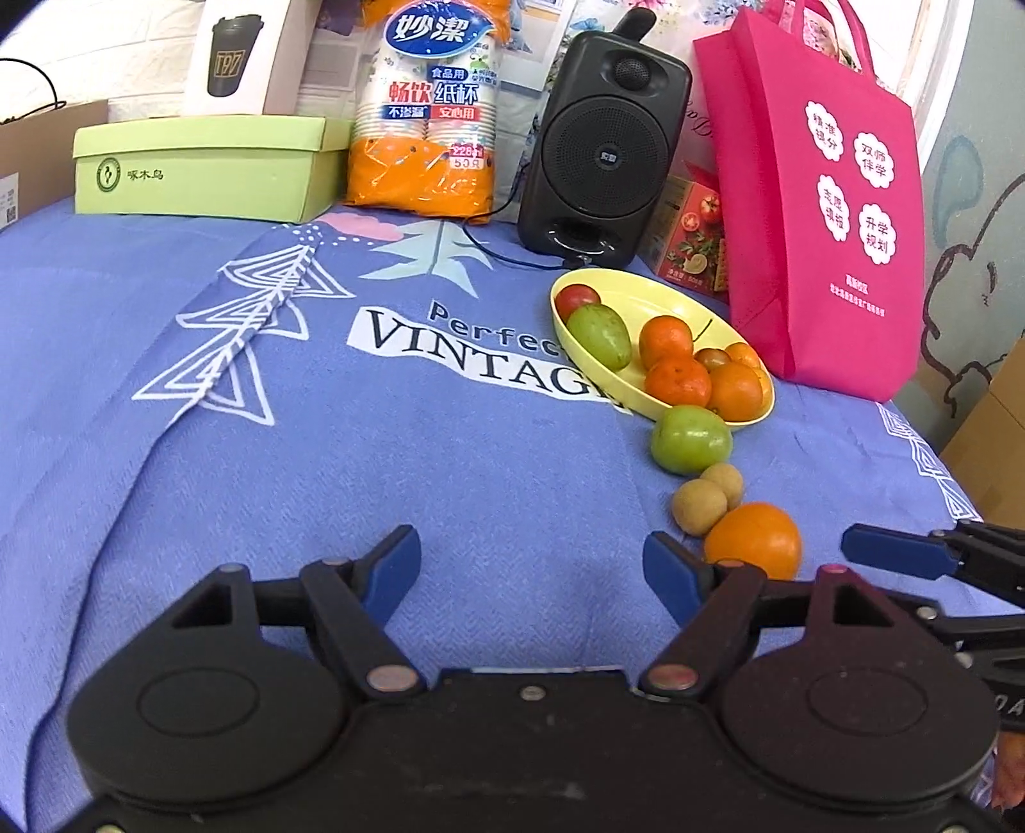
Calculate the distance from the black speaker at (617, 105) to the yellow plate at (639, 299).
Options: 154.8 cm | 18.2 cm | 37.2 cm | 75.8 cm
18.2 cm
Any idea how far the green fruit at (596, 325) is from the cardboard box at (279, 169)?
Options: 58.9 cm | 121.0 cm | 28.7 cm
28.7 cm
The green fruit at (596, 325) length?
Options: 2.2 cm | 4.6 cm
4.6 cm
